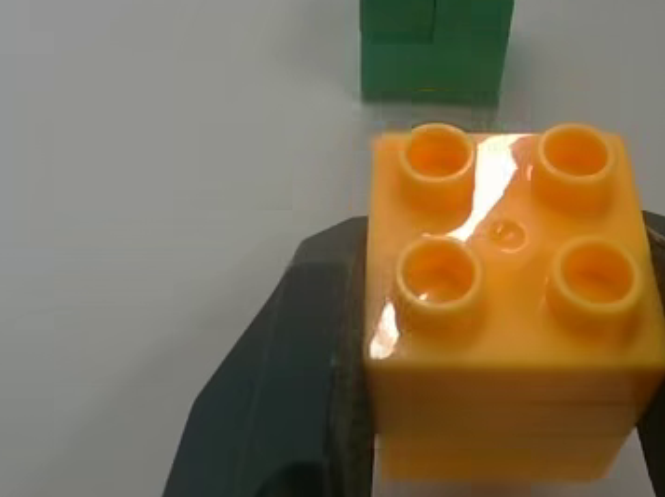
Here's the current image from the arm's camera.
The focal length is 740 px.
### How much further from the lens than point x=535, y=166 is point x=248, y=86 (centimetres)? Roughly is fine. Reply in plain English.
Something like 8 centimetres.

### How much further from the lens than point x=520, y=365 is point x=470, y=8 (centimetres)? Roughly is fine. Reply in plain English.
Something like 7 centimetres.

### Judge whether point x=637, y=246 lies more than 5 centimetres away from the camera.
yes

